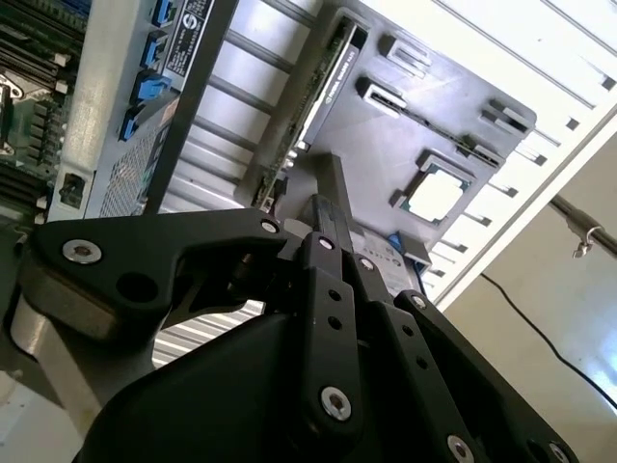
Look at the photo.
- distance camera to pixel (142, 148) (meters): 0.266
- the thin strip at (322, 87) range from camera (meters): 0.257
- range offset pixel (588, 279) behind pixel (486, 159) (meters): 1.277
